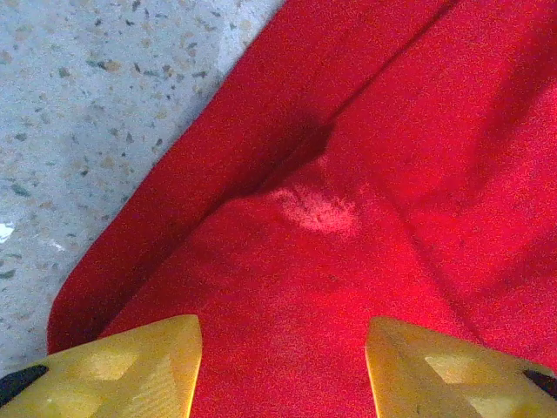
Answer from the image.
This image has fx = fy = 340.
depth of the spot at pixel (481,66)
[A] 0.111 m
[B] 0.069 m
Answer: [A]
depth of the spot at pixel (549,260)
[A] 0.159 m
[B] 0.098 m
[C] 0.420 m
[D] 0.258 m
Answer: [A]
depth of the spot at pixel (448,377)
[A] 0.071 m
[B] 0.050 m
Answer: [A]
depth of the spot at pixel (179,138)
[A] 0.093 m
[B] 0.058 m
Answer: [A]
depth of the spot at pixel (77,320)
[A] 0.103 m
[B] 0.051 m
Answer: [A]
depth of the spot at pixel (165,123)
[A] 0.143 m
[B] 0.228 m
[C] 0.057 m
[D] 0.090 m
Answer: [D]
